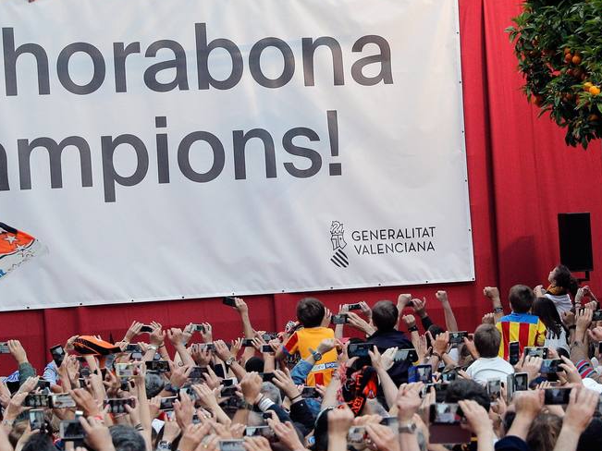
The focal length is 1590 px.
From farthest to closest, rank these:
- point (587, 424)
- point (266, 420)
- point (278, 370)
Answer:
point (278, 370)
point (266, 420)
point (587, 424)

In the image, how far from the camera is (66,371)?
977cm

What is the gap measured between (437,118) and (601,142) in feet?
5.98

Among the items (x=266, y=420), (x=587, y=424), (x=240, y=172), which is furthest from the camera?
(x=240, y=172)

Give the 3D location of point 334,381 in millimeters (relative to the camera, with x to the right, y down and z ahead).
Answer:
(160, 746, 7637)

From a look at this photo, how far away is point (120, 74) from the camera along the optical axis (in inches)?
598

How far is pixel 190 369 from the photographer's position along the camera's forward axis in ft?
30.2

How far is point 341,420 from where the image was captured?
560 cm

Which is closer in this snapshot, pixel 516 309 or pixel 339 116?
pixel 516 309

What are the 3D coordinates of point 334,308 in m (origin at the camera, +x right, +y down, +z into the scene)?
(0.32, 0.80, 15.45)

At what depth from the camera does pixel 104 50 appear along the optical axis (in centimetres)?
1517

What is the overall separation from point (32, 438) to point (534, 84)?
751 centimetres

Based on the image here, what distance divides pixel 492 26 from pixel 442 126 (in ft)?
3.79

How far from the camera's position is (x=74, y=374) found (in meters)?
9.93

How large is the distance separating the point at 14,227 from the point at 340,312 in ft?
11.3

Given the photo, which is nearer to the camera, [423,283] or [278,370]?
[278,370]

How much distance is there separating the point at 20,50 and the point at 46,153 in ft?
3.26

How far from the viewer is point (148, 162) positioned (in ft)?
49.7

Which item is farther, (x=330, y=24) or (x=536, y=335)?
(x=330, y=24)

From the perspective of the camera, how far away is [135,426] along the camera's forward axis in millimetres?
7057

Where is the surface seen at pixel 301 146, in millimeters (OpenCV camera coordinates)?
(1, -761, 15367)

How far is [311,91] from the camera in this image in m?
15.4

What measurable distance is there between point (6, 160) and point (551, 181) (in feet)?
17.7
